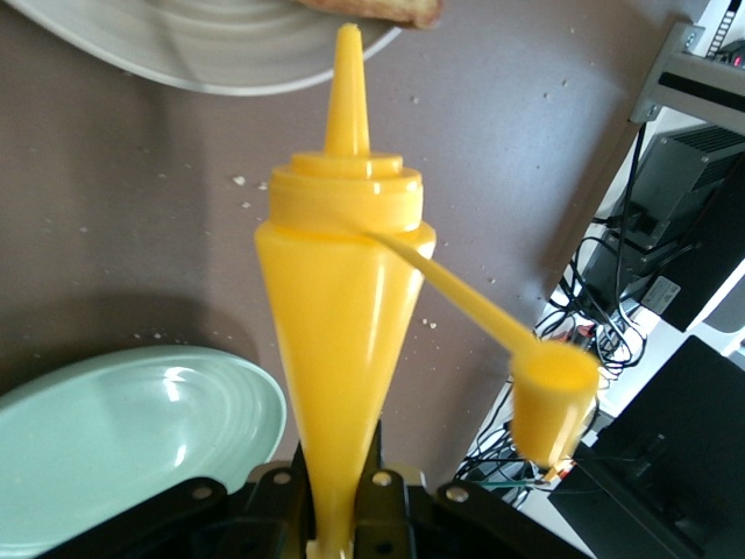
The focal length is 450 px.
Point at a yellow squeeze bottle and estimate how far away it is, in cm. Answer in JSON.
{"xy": [342, 294], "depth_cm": 10.0}
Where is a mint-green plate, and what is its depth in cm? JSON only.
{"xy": [114, 427], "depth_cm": 25.5}
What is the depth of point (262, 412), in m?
0.314
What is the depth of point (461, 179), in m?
0.322
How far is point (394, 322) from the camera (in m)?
0.108
